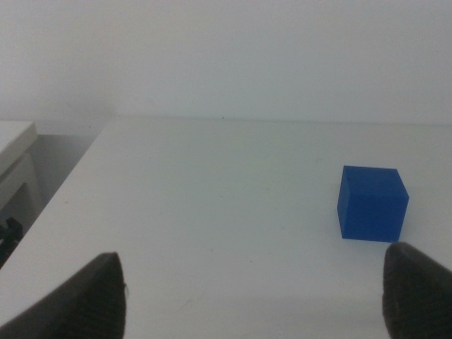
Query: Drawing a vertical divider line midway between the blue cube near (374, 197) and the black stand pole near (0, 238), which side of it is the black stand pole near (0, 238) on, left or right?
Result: left
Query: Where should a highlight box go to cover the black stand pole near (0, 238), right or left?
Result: left
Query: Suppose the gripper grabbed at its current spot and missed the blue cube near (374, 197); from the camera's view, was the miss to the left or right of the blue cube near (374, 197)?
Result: left
